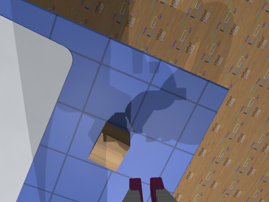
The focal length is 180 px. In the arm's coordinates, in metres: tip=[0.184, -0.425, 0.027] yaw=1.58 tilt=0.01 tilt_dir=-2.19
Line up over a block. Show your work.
Block: at (110, 147)
Going straight down, the gripper lands at: (140, 148)
Gap right in the picture ≈ -0.029 m
Gap up in the picture ≈ 0.017 m
Picture right, in the arm's axes = (cos(yaw), sin(yaw)) = (cos(1.58), sin(1.58)) = (-0.009, 1.000)
Picture up, in the arm's axes = (-sin(yaw), cos(yaw)) = (-1.000, -0.009)
Move = gap right × picture right + gap up × picture up = -0.029 × (-0.009, 1.000) + 0.017 × (-1.000, -0.009) = (-0.017, -0.029) m
Goal = tip + move = (0.184, -0.425) + (-0.017, -0.029) = (0.167, -0.454) m
Length of the move = √((-0.017)² + (-0.029)²) = 0.034 m
Lined up before the move (within 0.02 m)? 0.034 ≥ 0.02, so no
